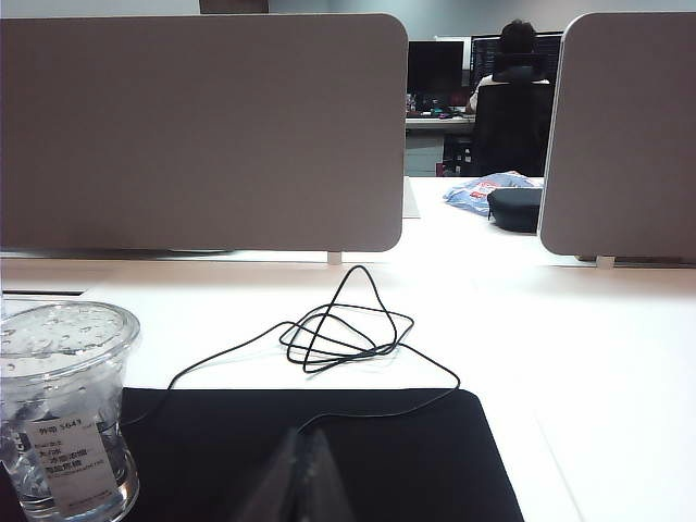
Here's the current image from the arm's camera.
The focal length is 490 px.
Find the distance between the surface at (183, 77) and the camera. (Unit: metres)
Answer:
About 0.665 m.
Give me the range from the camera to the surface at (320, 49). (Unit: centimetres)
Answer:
About 64.2 cm.
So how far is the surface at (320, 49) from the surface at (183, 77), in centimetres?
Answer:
About 18.9 cm.
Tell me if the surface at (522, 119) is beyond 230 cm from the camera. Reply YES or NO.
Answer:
YES.
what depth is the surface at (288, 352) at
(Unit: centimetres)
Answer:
About 50.3 cm.
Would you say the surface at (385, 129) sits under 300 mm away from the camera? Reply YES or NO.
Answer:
NO.
